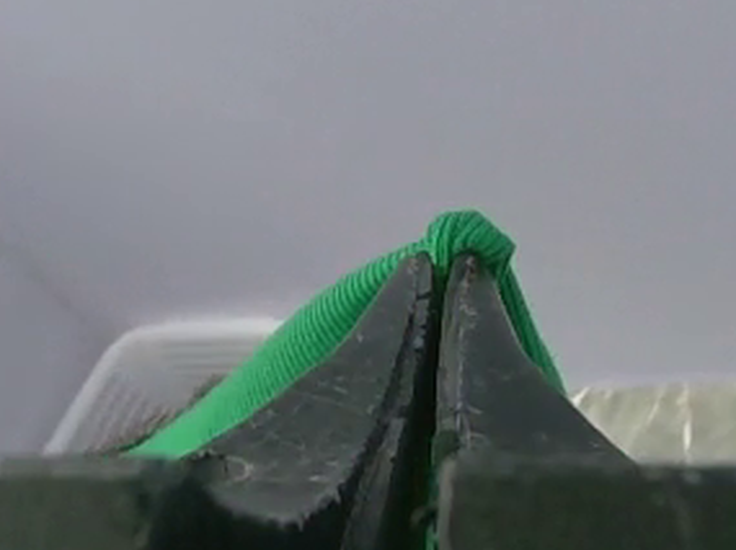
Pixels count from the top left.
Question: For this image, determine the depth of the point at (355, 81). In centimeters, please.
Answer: 66.2 centimeters

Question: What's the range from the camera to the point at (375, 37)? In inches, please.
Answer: 24.6 inches

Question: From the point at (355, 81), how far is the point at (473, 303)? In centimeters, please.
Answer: 55.7 centimeters

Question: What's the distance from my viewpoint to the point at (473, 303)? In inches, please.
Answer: 4.7 inches

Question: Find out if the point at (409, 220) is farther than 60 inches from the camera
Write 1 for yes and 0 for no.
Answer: 0

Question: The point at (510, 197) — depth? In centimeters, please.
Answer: 70.6 centimeters

